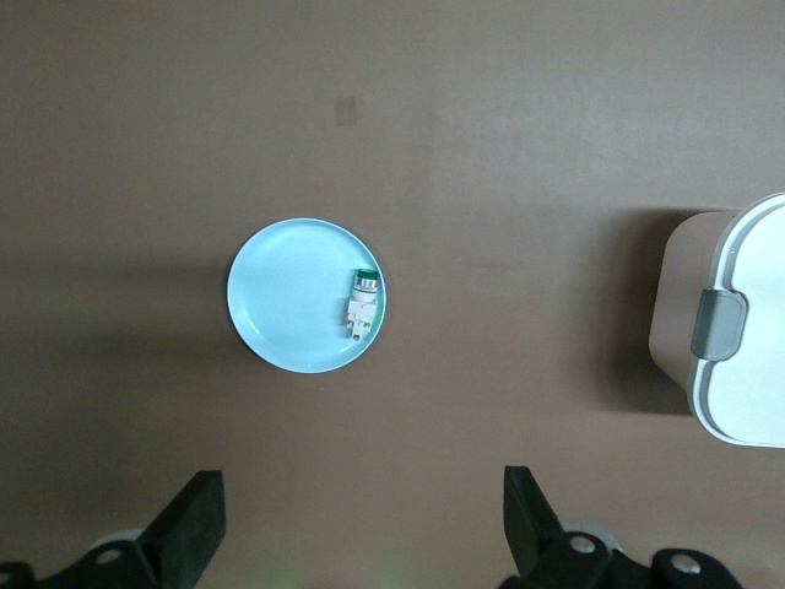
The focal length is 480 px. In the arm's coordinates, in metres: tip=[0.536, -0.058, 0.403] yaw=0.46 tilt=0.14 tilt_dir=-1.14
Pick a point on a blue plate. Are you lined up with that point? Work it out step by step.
Blue plate: at (292, 273)
Spot straight below the gripper: (389, 271)
Offset right in the picture ≈ -0.114 m
Offset up in the picture ≈ 0.001 m
Picture right, in the arm's axes = (cos(yaw), sin(yaw)) = (cos(0.46), sin(0.46)) = (0.896, 0.444)
Picture up, in the arm's axes = (-sin(yaw), cos(yaw)) = (-0.444, 0.896)
Move = offset right × picture right + offset up × picture up = -0.114 × (0.896, 0.444) + 0.001 × (-0.444, 0.896) = (-0.103, -0.050) m
Goal = tip + move = (0.536, -0.058) + (-0.103, -0.050) = (0.433, -0.108) m
Length of the move = √((-0.103)² + (-0.050)²) = 0.114 m
Lined up (within 0.02 m)? 0.114 ≥ 0.02, so no
